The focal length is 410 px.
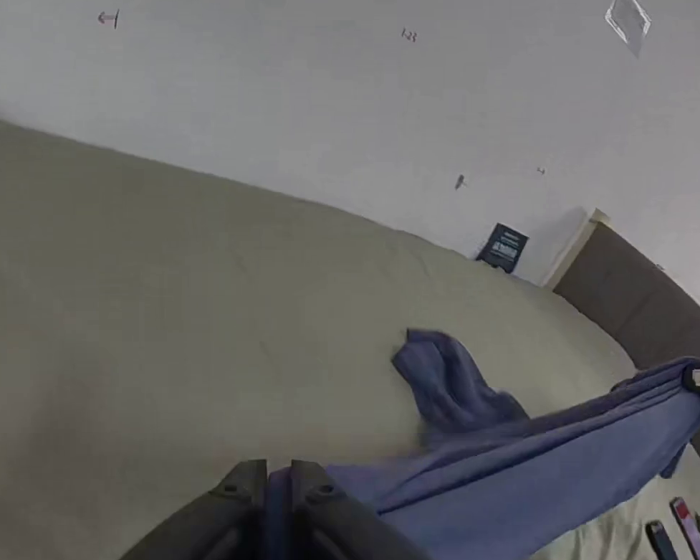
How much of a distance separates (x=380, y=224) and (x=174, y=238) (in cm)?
61.0

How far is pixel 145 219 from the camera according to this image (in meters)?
0.536

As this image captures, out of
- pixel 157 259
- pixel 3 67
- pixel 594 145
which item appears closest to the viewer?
pixel 157 259

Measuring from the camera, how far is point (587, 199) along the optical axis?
1321 mm

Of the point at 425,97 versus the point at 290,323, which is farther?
the point at 425,97

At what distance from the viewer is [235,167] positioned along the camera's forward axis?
2.965 feet

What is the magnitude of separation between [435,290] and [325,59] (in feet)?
1.833

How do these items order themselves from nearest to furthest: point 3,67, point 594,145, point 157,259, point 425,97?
point 157,259 → point 3,67 → point 425,97 → point 594,145

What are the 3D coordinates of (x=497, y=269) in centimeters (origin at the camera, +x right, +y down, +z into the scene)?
(46.5, -3.4, 123.5)

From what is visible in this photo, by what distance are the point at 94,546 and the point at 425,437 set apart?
0.349m

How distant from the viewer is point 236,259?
561mm

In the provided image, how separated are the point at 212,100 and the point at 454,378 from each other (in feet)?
2.416

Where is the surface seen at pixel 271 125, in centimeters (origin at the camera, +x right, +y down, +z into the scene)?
(-17.1, -35.4, 87.5)

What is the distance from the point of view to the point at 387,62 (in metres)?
0.875

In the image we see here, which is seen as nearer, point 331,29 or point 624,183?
point 331,29

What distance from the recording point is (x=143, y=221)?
530 mm

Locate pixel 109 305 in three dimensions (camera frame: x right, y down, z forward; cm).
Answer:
(-24.2, 2.4, 36.1)

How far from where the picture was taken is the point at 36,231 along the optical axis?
389mm

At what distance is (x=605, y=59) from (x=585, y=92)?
0.141m

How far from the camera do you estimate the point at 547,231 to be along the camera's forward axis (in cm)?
134.3

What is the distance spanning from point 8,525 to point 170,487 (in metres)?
0.120

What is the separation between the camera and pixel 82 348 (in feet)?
0.984

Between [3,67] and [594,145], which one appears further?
[594,145]
